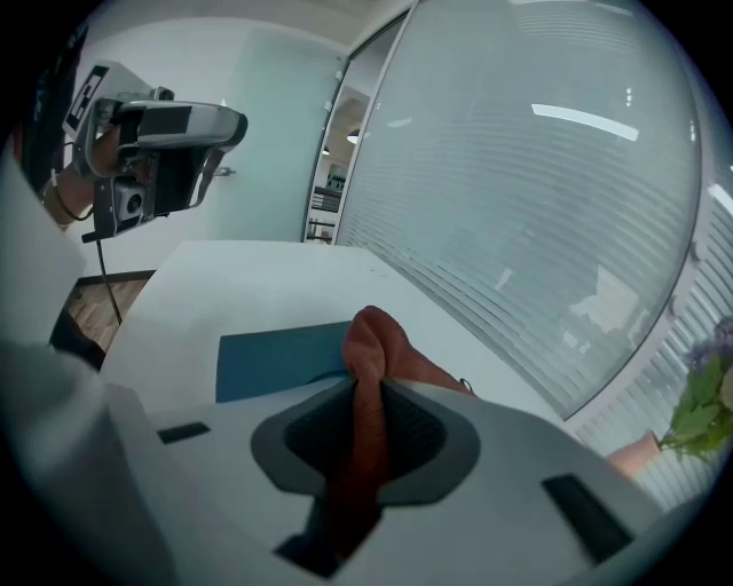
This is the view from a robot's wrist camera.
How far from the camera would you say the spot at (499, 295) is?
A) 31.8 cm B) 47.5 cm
A
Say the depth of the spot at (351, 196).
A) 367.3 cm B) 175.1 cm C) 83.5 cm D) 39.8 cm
C
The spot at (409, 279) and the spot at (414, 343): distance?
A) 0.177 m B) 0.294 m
B
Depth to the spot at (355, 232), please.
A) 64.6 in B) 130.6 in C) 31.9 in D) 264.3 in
C
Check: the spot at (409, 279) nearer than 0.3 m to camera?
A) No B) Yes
A
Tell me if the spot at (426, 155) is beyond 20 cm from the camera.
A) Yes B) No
A
